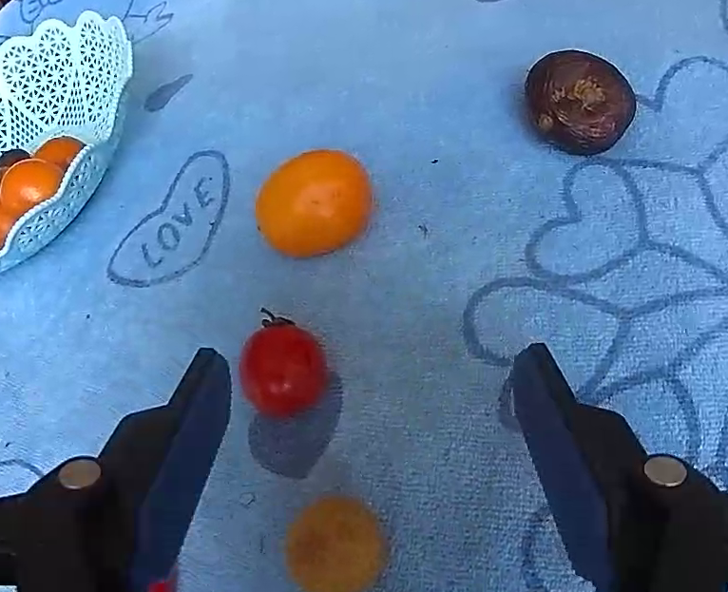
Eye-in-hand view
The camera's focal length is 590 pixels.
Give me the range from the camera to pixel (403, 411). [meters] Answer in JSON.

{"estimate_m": 0.177}

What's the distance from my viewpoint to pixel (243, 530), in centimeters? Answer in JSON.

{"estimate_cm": 17.0}

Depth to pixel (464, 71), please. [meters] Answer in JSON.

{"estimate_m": 0.254}

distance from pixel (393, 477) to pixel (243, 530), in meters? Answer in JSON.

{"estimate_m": 0.050}

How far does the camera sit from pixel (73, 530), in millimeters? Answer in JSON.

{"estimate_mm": 67}

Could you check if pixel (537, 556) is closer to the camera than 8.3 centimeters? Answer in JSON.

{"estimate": false}

